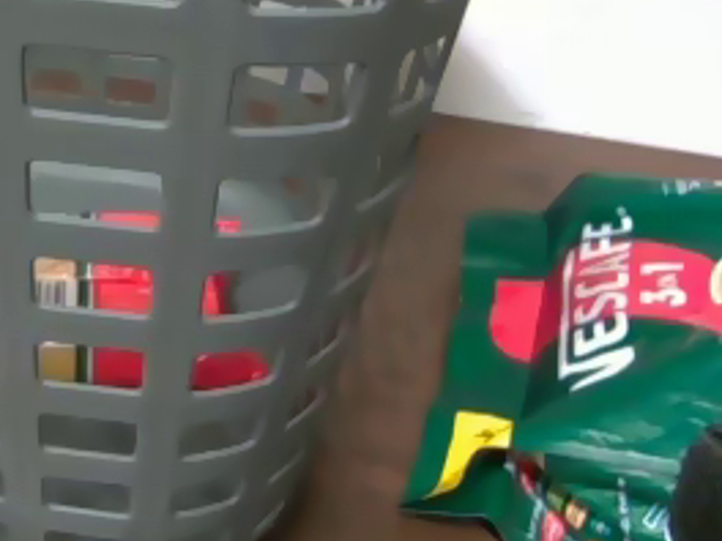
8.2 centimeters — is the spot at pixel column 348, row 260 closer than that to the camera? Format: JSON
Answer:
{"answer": false}
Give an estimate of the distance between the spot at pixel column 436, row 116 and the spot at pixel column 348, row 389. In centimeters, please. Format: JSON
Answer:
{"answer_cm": 29.6}
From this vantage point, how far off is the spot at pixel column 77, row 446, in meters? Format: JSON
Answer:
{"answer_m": 0.209}
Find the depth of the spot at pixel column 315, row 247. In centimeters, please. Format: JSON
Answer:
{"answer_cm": 17.7}
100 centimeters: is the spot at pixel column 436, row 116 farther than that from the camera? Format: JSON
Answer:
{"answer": false}
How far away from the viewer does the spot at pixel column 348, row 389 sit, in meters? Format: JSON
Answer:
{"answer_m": 0.374}
